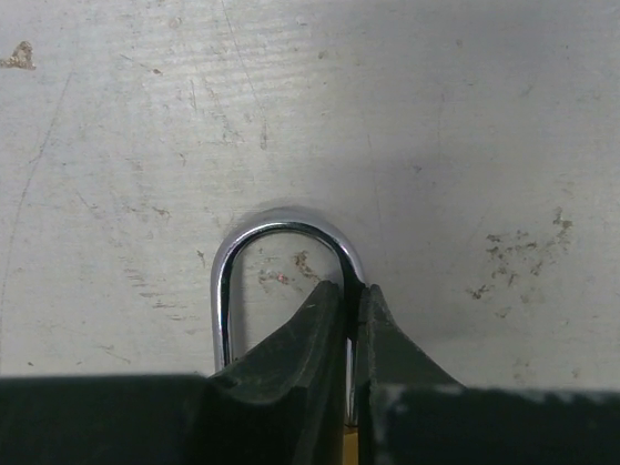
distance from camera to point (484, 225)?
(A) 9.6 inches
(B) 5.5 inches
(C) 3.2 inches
(B)
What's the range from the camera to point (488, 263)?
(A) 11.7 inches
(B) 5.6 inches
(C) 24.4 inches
(B)
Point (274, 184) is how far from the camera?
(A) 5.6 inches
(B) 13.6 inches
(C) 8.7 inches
(A)
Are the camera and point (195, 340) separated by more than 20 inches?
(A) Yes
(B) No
(B)
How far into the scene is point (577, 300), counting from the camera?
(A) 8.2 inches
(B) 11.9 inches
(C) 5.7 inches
(C)
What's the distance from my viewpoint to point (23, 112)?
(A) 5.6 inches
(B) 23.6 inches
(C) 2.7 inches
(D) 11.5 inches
(A)
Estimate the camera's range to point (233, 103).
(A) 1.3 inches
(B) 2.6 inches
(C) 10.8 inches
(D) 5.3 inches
(D)
